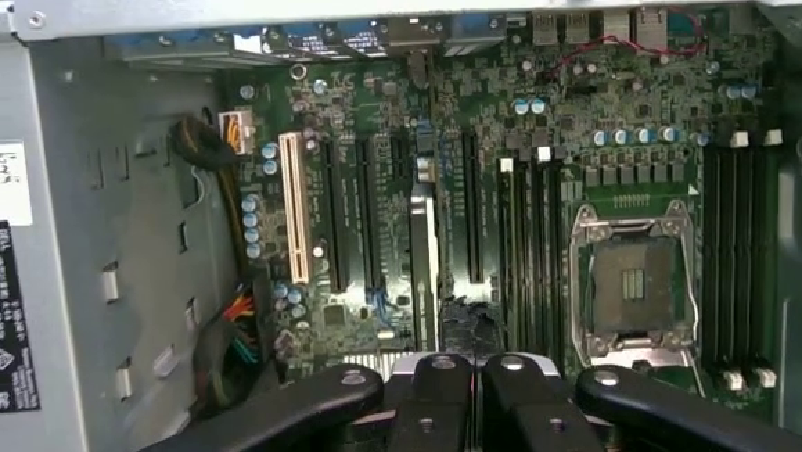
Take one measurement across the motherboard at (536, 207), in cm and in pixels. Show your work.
Physical size ≈ 31.8 cm
Edge pixels: (243, 204), (775, 211)
Apparent size = sqrt((775 - 243)^2 + (211 - 204)^2) = 532 px
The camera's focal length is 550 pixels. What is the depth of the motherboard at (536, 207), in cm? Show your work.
Distance = focal length * physical size / apparent size = 550 * 31.8 / 532 = 32.9 cm
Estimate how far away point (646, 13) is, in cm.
28.4
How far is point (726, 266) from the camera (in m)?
0.33
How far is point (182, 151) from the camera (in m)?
0.25
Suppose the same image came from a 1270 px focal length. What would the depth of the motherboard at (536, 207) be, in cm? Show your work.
Distance = focal length * physical size / apparent size = 1270 * 31.8 / 532 = 75.9 cm
